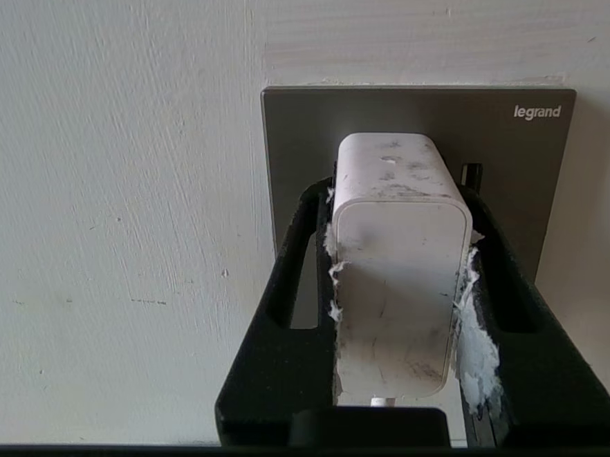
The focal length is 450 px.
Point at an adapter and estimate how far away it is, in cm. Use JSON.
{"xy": [400, 263], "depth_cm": 9.8}
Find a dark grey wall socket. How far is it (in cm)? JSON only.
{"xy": [294, 139], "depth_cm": 12.9}
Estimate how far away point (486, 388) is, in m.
0.08
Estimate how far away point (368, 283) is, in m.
0.10
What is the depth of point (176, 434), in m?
0.19
